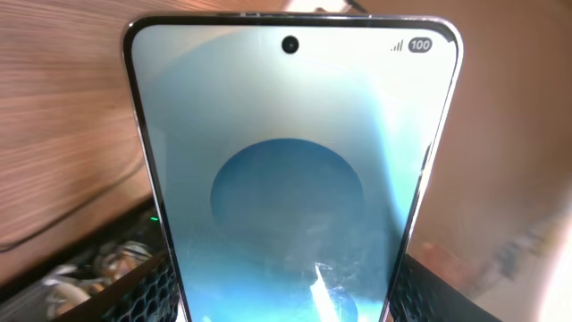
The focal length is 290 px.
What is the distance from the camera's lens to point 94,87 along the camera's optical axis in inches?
9.17

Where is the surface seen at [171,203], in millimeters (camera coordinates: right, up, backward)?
(-32, -11, -80)

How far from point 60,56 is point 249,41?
0.197 m

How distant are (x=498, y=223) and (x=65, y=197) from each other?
0.899 metres

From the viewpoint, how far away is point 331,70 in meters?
0.064

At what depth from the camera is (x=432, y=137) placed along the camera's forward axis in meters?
0.070

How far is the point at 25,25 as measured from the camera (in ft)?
0.527

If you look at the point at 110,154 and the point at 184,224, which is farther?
the point at 110,154

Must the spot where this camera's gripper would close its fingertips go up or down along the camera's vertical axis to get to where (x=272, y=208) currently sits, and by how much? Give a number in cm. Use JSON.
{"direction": "up", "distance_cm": 2.1}

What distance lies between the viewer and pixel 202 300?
9.7cm

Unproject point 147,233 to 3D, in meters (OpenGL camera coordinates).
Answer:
(-0.233, -0.118, -0.481)

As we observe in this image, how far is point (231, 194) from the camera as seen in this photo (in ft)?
0.260

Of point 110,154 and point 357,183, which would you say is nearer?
point 357,183

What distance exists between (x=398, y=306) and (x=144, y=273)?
0.073m

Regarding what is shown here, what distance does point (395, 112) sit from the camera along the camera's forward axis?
68 mm

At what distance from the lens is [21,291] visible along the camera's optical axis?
0.339 metres

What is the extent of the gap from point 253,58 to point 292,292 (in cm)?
7.3

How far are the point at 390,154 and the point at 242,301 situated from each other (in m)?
0.069

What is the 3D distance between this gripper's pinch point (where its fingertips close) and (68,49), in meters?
0.205

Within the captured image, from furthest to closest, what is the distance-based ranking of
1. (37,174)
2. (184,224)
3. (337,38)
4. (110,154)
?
1. (110,154)
2. (37,174)
3. (184,224)
4. (337,38)

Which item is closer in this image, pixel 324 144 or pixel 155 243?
pixel 324 144

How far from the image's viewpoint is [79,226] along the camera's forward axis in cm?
37.9

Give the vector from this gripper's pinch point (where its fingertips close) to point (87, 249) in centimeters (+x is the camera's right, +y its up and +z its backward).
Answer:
(-28.3, -9.0, -31.4)

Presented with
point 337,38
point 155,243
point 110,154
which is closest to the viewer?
point 337,38

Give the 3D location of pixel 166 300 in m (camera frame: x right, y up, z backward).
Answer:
(-0.035, -0.041, -0.085)

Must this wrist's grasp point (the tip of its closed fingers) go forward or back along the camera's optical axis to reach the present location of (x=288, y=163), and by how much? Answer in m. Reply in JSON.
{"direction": "back", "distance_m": 0.020}

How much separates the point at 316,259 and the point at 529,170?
82.9cm
